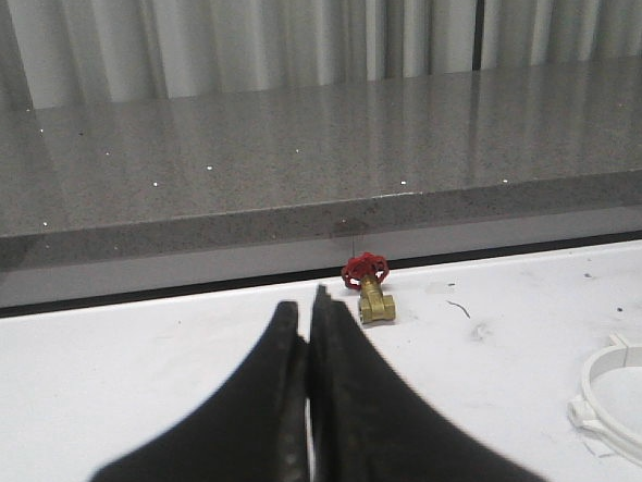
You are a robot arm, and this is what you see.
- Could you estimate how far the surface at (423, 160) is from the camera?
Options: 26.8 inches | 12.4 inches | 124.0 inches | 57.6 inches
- 26.8 inches
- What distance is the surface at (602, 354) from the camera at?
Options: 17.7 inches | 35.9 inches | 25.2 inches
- 17.7 inches
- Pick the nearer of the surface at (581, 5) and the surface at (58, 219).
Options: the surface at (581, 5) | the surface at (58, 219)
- the surface at (58, 219)
